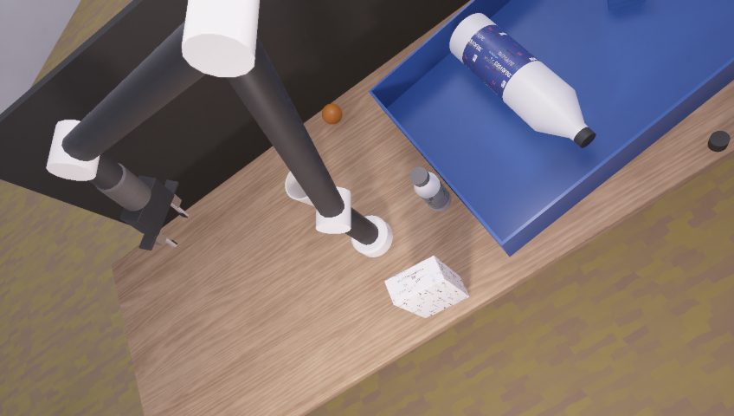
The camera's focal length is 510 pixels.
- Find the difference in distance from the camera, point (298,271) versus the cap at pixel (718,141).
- Point (298,271) is 251 millimeters farther back.
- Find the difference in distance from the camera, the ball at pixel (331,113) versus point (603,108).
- The ball at pixel (331,113) is 190 millimeters farther back.
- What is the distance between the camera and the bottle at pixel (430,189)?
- 847 millimeters or so.
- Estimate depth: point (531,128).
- Estimated at 906 millimeters.
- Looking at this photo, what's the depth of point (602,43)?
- About 901 millimeters from the camera.
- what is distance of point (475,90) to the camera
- 975 millimeters, roughly.
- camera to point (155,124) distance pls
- About 1172 millimeters from the camera.
